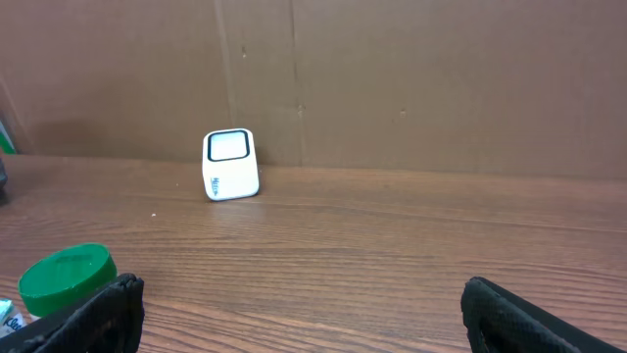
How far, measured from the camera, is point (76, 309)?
0.070m

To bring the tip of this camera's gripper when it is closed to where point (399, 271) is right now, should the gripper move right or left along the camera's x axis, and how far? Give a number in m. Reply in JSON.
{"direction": "right", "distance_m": 0.102}

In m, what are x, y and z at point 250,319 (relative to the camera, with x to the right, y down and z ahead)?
(-0.060, 0.143, 0.314)

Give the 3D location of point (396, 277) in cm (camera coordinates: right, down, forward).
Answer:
(9.6, 11.5, 35.5)

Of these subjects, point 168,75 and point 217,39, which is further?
point 168,75

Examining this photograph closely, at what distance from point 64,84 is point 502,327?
0.933m

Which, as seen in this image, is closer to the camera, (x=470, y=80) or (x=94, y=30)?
(x=470, y=80)

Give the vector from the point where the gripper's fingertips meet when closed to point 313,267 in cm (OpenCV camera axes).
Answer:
(0.3, 7.5, 28.4)

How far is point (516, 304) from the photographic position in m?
0.073

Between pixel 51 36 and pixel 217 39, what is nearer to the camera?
pixel 217 39

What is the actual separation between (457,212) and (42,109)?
95.9cm

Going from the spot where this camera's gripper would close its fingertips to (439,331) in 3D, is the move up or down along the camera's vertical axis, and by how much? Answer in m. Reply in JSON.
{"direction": "down", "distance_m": 0.109}

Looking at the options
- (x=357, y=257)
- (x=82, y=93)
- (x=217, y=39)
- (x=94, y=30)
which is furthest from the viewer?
(x=82, y=93)

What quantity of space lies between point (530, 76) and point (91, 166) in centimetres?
89.4

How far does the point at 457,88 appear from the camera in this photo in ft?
1.752

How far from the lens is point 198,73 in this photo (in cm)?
63.3

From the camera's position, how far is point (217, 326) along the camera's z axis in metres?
0.308

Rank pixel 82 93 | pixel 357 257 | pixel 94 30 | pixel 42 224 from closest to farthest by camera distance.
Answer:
pixel 357 257 < pixel 42 224 < pixel 94 30 < pixel 82 93

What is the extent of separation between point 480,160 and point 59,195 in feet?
2.577

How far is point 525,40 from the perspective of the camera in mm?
482

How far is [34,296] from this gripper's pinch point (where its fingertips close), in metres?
0.267

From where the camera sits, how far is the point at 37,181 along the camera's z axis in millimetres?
656

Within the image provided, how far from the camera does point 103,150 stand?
78.6 cm

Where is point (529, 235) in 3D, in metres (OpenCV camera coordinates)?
(0.286, 0.079, 0.411)

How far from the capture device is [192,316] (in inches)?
12.65

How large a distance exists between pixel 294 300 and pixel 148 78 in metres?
0.574

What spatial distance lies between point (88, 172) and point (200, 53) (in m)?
0.367
